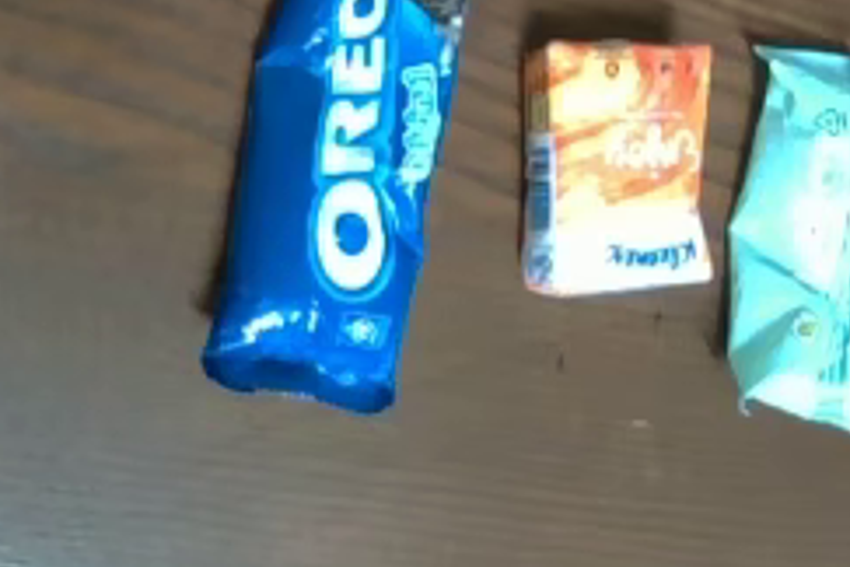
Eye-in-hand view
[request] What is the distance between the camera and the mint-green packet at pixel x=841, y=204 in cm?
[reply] around 35.8 cm
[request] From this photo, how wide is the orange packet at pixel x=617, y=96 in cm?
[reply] around 5.1 cm
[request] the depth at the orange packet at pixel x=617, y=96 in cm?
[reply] around 33.1 cm
